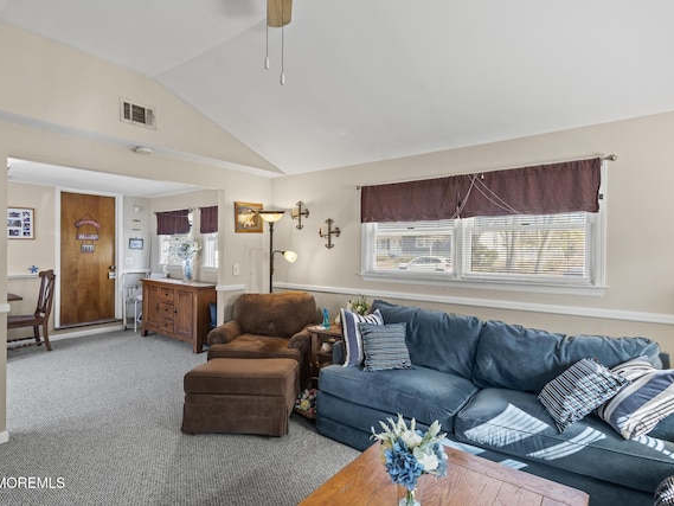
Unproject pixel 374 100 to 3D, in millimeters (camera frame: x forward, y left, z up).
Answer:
(3113, -317, 1289)

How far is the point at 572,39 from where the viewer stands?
7.30 ft

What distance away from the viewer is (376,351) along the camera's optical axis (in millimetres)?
2878

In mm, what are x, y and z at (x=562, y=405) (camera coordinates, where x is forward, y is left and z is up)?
(2131, -1277, -869)

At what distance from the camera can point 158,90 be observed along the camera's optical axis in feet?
11.2

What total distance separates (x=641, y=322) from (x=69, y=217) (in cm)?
712

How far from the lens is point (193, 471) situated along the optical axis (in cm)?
236

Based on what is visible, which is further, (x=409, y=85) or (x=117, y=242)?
(x=117, y=242)

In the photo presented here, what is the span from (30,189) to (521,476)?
263 inches

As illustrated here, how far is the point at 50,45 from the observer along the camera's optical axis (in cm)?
269

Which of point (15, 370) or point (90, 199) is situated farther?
point (90, 199)

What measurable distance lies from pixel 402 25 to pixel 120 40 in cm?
210

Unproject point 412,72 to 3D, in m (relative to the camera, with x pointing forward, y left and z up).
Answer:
(2.74, -0.56, 1.33)

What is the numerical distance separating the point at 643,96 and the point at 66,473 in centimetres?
453

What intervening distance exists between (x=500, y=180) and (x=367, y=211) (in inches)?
53.6

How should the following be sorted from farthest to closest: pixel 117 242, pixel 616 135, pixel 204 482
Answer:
1. pixel 117 242
2. pixel 616 135
3. pixel 204 482

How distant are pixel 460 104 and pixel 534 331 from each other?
5.99 feet

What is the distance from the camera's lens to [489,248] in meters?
3.37

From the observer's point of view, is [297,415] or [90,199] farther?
[90,199]

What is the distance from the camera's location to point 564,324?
2990 millimetres

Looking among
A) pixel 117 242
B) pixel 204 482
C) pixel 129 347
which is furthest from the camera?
pixel 117 242

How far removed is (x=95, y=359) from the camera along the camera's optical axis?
15.0 feet

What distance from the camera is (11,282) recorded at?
16.6 feet
